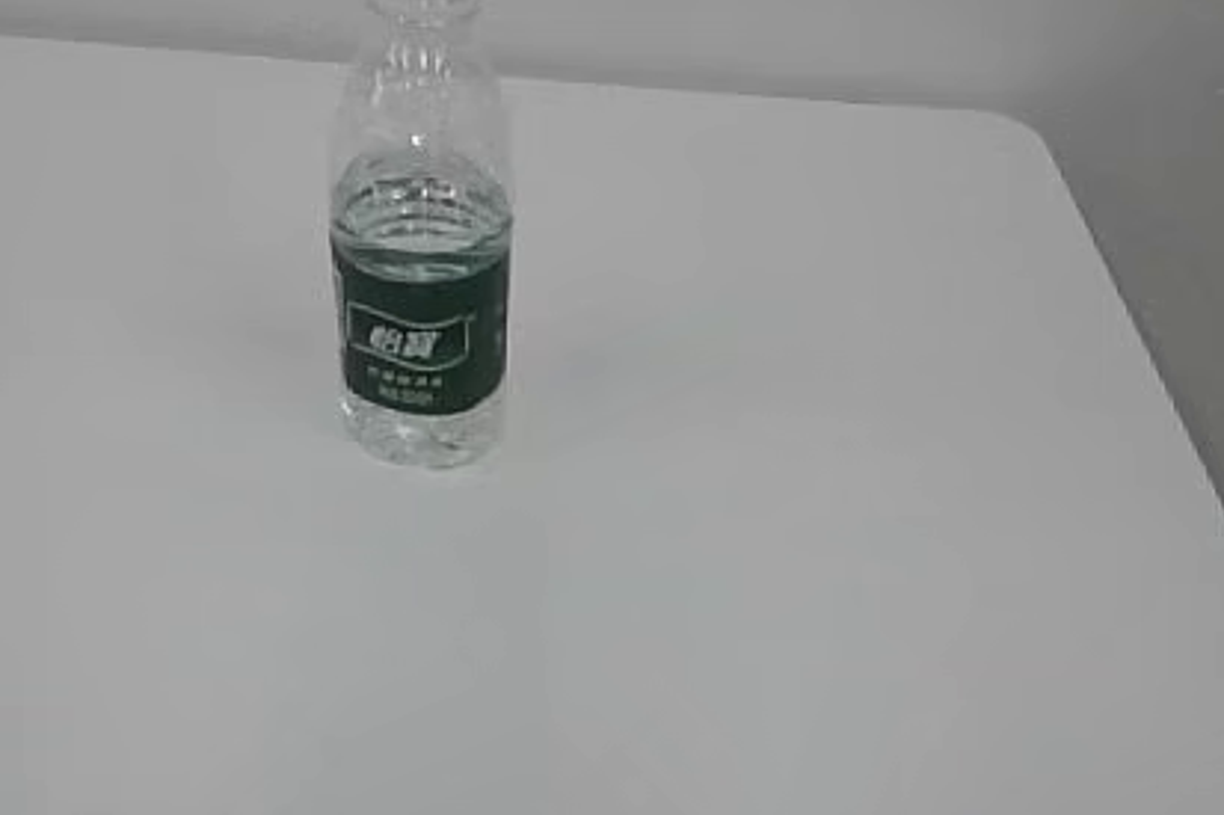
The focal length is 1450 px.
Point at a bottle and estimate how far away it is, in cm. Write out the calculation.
Position in the image: (419, 134)
Edges: (333, 194), (508, 194)
Size in the image = 508 - 333 = 175 px
True size ≈ 5.5 cm
Depth = focal length · true size / size in the image = 1450 · 5.5 / 175 = 45.6 cm
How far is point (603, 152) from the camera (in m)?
0.681
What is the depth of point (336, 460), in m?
0.523
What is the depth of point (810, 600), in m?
0.497
